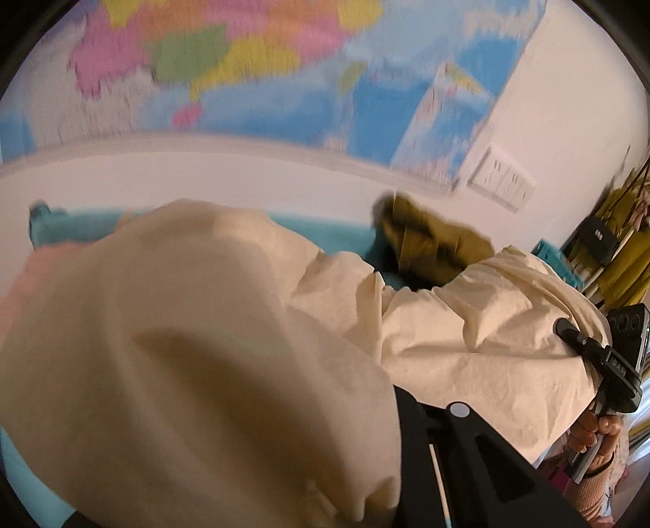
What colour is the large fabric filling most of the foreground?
Beige
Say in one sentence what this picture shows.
A wide-angle view shows beige fabric being handled with black gripper equipment in a room with a colourful map on the wall.
depth check: the olive garment at (x=431, y=244) vs the surface at (x=258, y=178), which is farther
The olive garment at (x=431, y=244).
distance from camera to the surface at (x=416, y=262) in inches?
15.0 in.
Now determine: the coloured map at (x=244, y=81) or the surface at (x=234, y=183), which is farther from the camera?
The surface at (x=234, y=183).
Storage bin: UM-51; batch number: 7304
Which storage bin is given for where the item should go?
UM-51
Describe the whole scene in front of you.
A large piece of beige fabric fills the foreground, spread over a light blue surface with a bunched olive-brown cloth behind it. A colourful map hangs on the white wall above, near a white wall plate. On the right, a person's hand holds a black device, with clothes hanging in the background.
